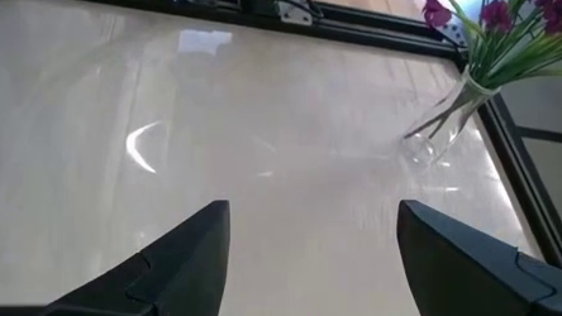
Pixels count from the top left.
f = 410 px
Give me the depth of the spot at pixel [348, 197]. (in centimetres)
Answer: In camera coordinates, the spot at pixel [348, 197] has a depth of 50 centimetres.
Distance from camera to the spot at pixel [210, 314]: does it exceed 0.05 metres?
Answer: yes
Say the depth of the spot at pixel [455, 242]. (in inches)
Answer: Relative to the camera, the spot at pixel [455, 242] sits at a depth of 3 inches.
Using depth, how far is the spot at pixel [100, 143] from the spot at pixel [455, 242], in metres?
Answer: The vector from the spot at pixel [100, 143] to the spot at pixel [455, 242] has a length of 0.45 metres.
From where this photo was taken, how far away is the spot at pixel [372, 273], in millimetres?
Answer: The camera is separated from the spot at pixel [372, 273] by 454 millimetres.
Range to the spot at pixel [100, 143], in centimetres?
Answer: The depth of the spot at pixel [100, 143] is 46 centimetres.
